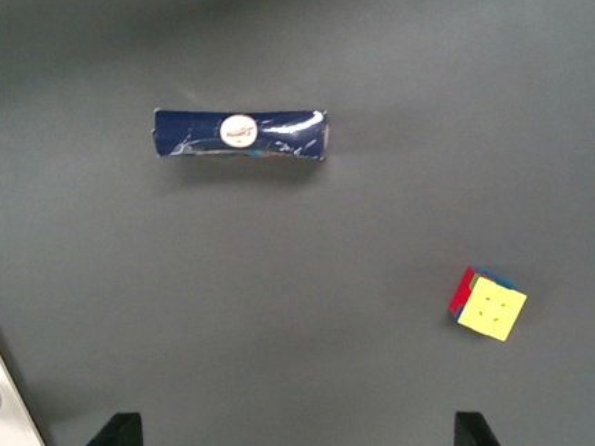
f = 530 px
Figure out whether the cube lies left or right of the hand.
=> right
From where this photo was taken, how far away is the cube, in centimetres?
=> around 57 cm
